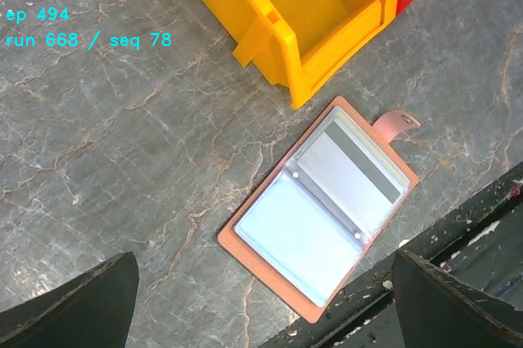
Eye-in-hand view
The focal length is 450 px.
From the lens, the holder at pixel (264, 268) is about 33.7 cm away.
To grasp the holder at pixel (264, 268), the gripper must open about 10.2 cm.
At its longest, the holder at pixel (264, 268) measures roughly 17.8 cm.
